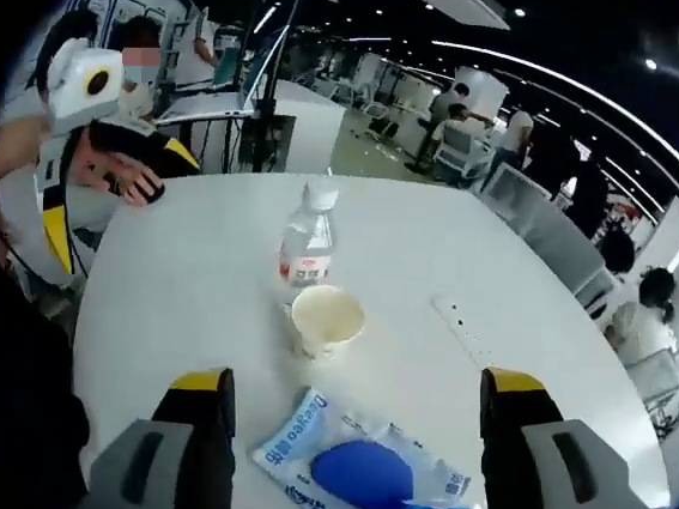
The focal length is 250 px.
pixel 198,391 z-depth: 76 mm.
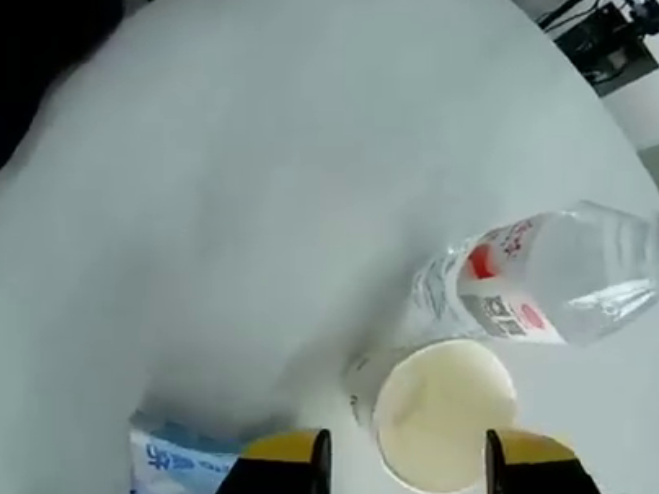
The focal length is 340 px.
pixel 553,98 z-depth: 315 mm.
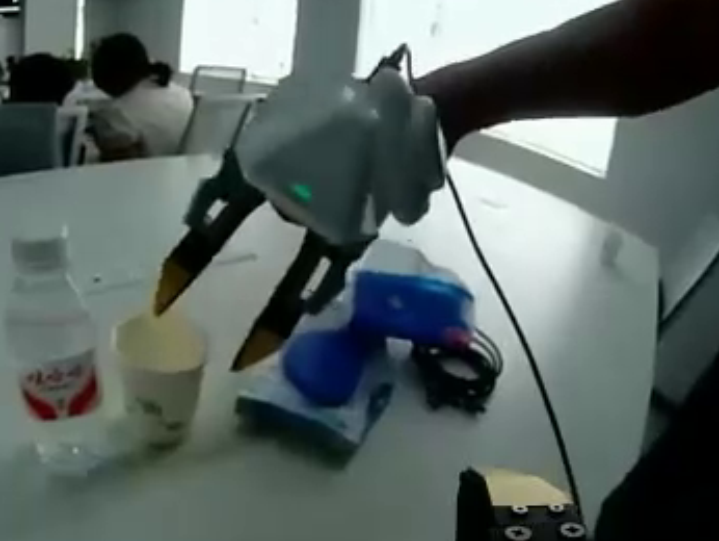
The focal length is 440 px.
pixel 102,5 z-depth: 4317 mm.
